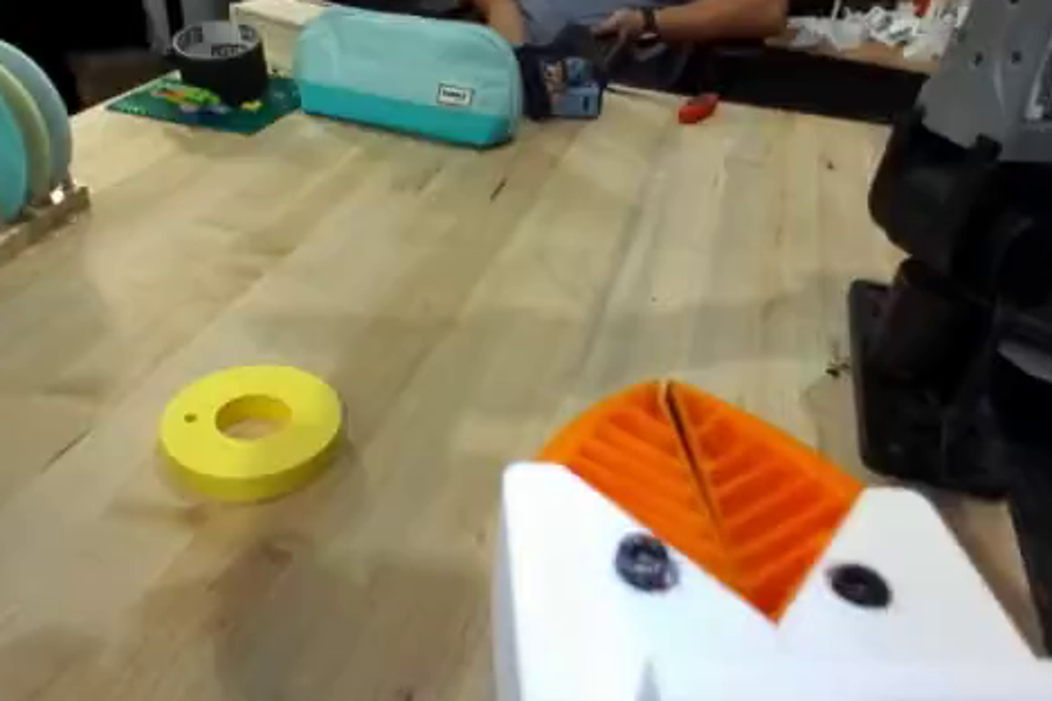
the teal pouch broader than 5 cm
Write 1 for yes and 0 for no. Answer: 1
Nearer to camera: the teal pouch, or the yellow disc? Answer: The yellow disc
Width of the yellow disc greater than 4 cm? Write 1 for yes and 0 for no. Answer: 1
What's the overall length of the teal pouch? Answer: About 22.6 cm
